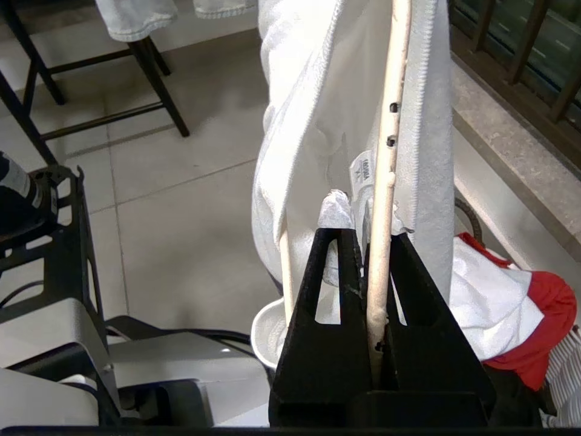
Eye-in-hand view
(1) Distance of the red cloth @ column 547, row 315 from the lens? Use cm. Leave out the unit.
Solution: 44.7
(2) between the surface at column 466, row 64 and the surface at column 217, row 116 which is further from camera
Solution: surface at column 217, row 116
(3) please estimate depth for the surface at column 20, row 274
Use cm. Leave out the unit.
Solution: 50.1
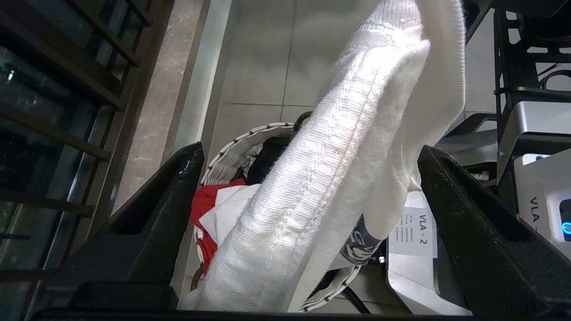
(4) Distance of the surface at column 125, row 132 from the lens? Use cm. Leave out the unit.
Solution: 69.5
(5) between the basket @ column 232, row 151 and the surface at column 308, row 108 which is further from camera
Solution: surface at column 308, row 108
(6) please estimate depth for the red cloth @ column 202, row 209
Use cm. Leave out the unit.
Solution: 54.1
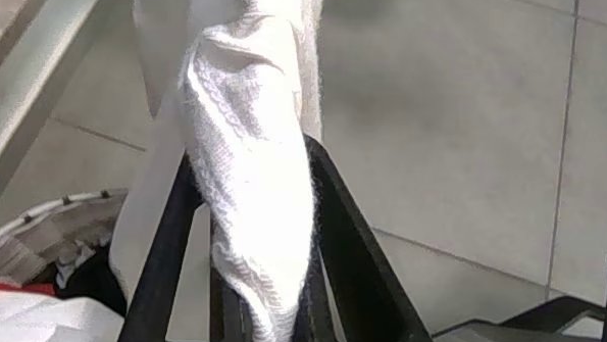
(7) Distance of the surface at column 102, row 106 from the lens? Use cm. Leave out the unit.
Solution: 108.3
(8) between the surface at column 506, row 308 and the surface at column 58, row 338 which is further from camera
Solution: surface at column 506, row 308
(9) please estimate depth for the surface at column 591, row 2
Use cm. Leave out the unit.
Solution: 144.1
